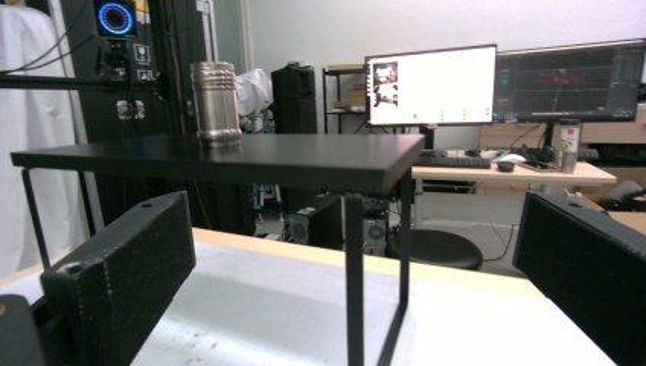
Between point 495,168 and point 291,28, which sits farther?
point 291,28

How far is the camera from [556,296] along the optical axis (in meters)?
0.081

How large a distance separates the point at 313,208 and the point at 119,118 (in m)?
1.234

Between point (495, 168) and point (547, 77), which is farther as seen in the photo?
point (547, 77)

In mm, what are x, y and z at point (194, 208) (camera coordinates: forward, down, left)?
(1575, 125, 612)

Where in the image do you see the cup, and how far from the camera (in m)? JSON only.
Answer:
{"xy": [215, 104], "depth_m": 0.311}

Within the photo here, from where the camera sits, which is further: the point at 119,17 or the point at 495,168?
the point at 495,168

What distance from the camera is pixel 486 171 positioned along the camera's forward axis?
1.269 m

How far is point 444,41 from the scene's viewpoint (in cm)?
275.8

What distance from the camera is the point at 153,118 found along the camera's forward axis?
2084 mm

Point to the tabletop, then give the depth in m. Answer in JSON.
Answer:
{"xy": [305, 162], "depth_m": 0.221}

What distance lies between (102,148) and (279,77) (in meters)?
2.310

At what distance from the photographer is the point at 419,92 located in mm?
1620

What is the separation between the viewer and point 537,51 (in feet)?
4.661

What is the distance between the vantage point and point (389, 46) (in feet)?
9.735

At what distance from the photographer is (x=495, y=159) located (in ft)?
4.637

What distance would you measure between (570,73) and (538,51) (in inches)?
6.35

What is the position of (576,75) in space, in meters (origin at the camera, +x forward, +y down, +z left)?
(1.378, -0.446, -1.066)

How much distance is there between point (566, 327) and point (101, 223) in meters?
2.118
